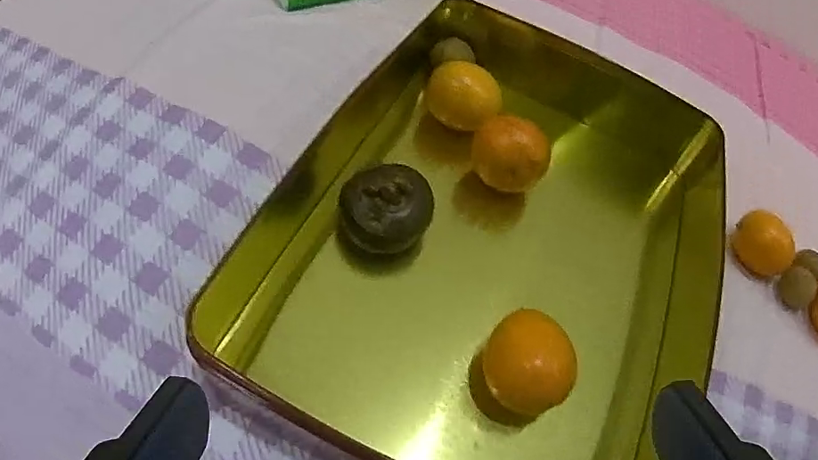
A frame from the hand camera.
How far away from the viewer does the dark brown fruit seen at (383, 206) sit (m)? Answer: about 0.227 meters
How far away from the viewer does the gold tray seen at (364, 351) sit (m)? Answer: about 0.215 meters
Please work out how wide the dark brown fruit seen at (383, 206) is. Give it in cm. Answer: about 4.0 centimeters
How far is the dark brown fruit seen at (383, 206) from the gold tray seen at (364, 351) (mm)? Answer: about 60 millimeters
